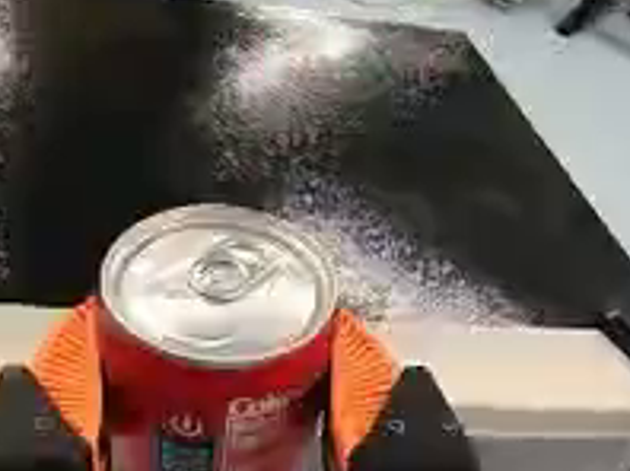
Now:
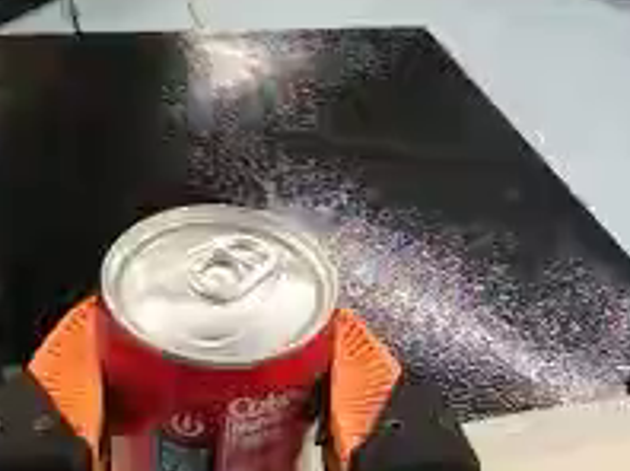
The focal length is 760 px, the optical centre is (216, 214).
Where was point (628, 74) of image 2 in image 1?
out of view
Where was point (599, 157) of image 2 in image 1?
[618, 209]
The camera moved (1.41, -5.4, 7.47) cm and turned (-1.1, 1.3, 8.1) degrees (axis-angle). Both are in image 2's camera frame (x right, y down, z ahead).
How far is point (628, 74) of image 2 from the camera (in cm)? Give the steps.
In image 1: out of view, so can't triangulate
Depth by eye ≈ 234.0 cm
